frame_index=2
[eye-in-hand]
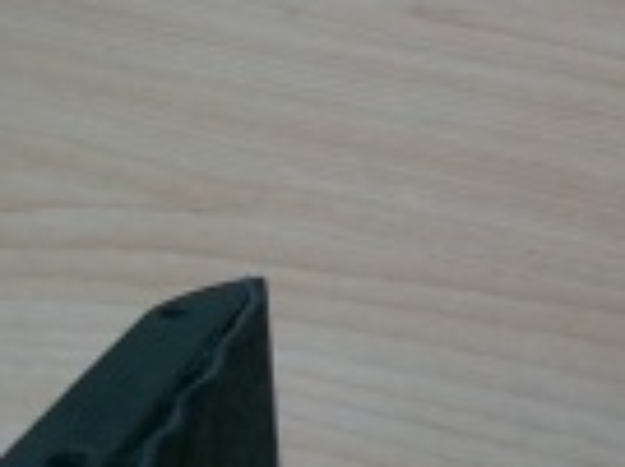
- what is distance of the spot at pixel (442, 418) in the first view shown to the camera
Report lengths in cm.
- about 19.4 centimetres
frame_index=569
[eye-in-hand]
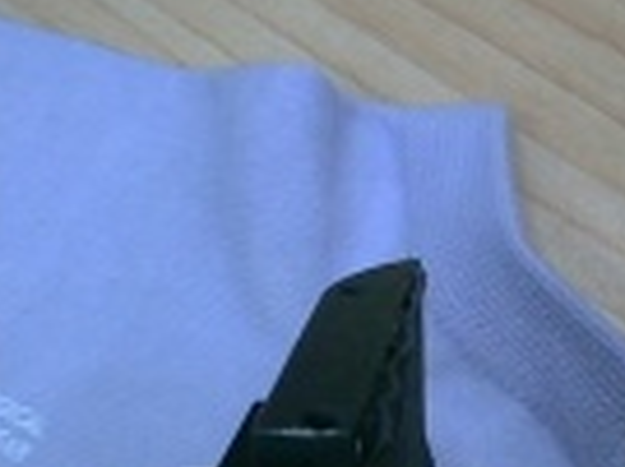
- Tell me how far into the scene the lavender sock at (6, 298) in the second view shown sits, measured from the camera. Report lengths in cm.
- about 16.0 centimetres
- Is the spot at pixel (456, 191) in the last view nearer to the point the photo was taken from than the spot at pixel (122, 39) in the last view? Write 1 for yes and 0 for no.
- 1
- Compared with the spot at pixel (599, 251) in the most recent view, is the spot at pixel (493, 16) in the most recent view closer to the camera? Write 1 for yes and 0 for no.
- 0
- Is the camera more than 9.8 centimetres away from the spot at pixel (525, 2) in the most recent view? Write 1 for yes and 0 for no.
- 1
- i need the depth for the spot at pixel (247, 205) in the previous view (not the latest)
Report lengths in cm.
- about 25.1 centimetres
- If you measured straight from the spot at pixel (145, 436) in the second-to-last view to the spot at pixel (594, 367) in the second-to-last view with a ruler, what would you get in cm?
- about 13.8 centimetres
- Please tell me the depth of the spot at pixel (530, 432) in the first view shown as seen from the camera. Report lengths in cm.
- about 18.7 centimetres
